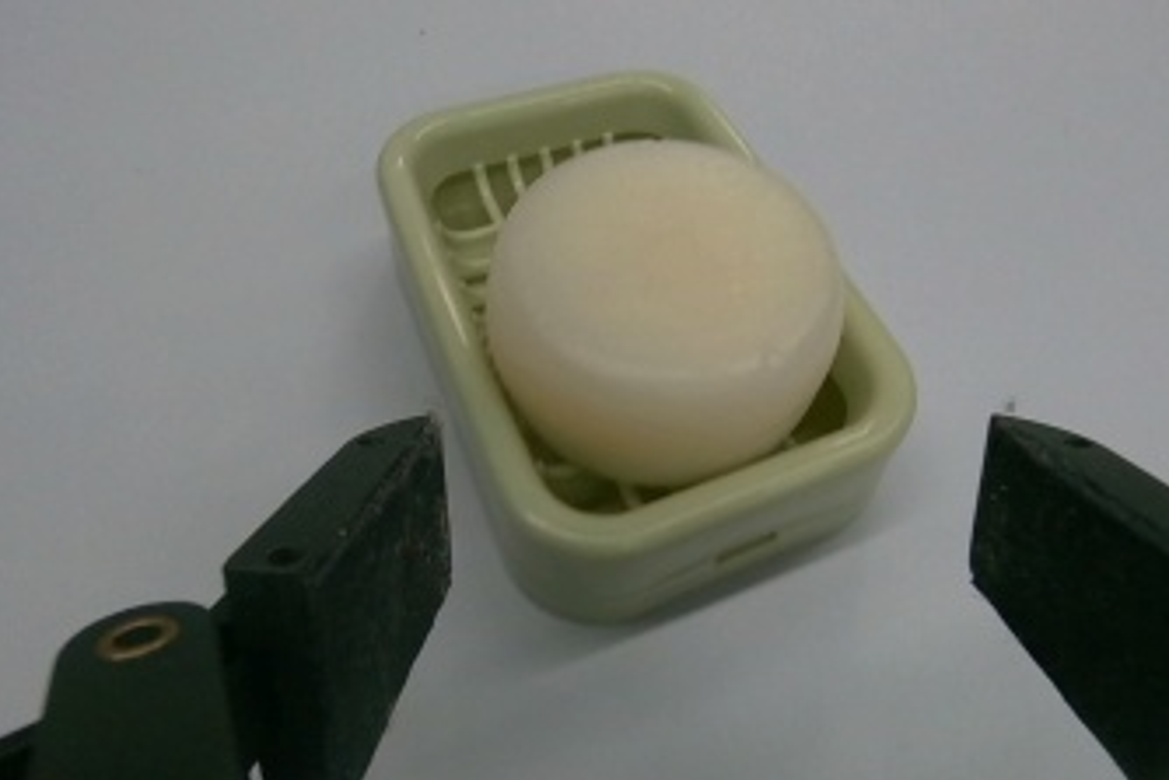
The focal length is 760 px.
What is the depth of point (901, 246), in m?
0.210
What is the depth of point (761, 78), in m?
0.247
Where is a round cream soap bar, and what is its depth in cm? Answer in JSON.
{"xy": [670, 306], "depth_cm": 13.3}
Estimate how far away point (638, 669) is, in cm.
14.6
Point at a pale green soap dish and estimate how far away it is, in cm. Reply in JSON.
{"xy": [866, 449], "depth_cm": 13.9}
